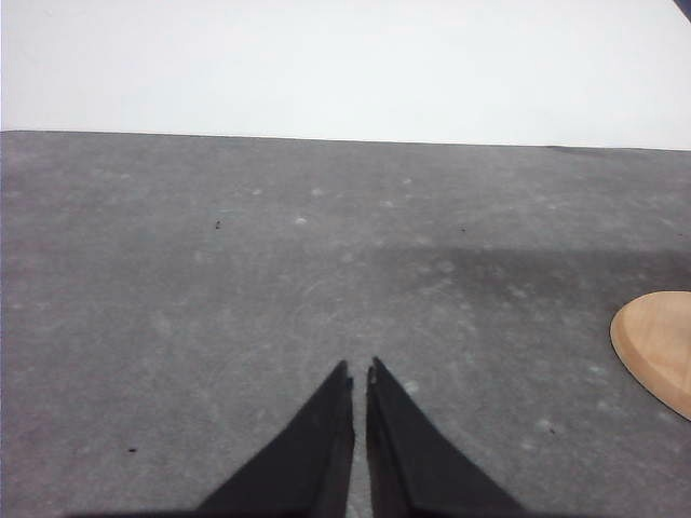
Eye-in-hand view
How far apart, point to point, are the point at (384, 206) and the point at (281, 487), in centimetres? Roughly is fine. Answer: 46 centimetres
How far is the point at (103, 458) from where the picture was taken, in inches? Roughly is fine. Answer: 9 inches
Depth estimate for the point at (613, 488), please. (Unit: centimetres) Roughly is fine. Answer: 24 centimetres
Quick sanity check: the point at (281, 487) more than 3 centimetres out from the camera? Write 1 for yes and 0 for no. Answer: 1
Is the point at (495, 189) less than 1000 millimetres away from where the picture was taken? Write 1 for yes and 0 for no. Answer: 1
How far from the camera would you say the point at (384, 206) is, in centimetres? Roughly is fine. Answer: 52 centimetres
